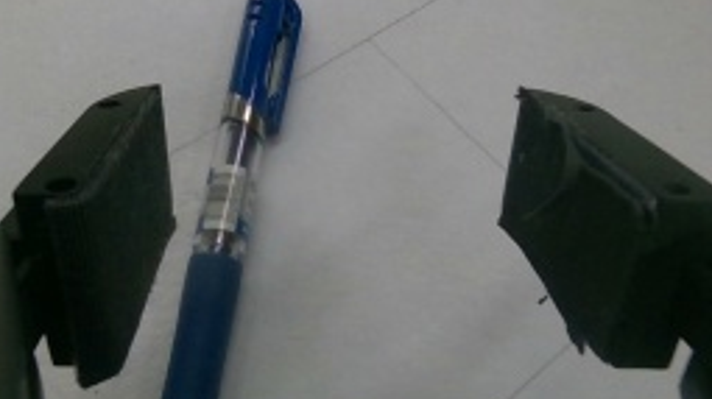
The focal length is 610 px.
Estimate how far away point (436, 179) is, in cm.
14.9
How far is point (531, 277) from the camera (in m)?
0.137
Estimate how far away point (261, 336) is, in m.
0.131
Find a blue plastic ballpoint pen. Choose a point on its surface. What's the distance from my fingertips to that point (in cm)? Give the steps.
Where the fingertips would meet: pixel (325, 163), depth: about 10.8 cm
Blue plastic ballpoint pen: pixel (252, 118), depth: about 14.8 cm
Ahead = object depth - fingertip depth = 14.8 - 10.8 = 4.0 cm
Right of the fingertips: about -1.6 cm
Down from the fingertips: about -1.3 cm
Total distance = sqrt(ahead^2 + right^2 + down^2) = sqrt(4.0^2 + (-1.6)^2 + (-1.3)^2) = 4.5 cm
